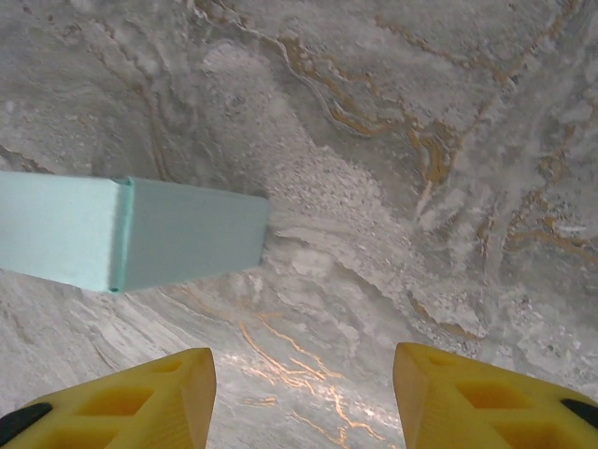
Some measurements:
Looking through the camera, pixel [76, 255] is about 131 millimetres away.
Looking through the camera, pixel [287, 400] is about 215 millimetres away.
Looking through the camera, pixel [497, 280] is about 170 millimetres away.
